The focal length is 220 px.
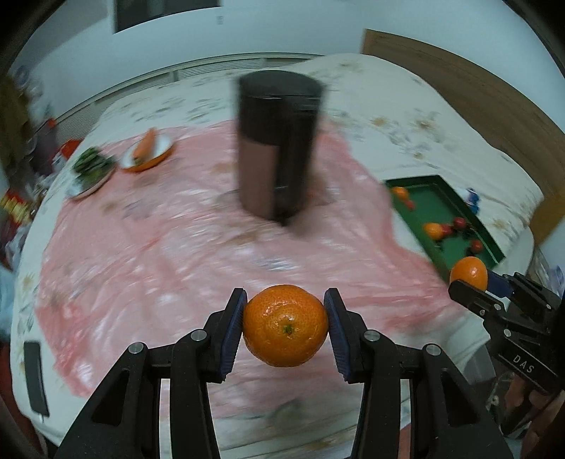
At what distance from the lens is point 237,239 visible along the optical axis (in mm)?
340

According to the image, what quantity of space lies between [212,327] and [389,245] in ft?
1.124

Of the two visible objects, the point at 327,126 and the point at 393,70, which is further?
the point at 393,70

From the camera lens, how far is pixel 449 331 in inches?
9.82

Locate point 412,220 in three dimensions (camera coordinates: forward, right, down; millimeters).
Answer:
(379, 258, -34)

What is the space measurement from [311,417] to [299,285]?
179 mm

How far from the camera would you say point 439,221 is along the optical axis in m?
0.407

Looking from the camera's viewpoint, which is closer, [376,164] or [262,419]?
[262,419]

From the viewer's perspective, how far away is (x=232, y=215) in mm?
377

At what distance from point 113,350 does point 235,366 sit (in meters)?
0.188

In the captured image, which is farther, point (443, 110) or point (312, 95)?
point (443, 110)

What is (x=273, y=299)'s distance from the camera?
0.322ft

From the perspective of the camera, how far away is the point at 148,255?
1.019 feet

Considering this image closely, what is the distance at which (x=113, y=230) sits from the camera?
33.2cm

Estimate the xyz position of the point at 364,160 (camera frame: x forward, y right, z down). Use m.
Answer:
(0.520, 0.213, -0.206)

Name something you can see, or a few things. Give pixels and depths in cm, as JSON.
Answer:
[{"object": "carrot", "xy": [146, 152], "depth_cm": 45.6}, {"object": "round orange mandarin", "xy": [285, 325], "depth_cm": 8.9}, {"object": "tall dark cylindrical jug", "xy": [279, 148], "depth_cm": 27.1}, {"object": "pink plastic sheet", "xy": [148, 254], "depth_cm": 31.2}]

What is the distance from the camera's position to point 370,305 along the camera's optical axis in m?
0.269

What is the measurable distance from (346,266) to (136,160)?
535 millimetres
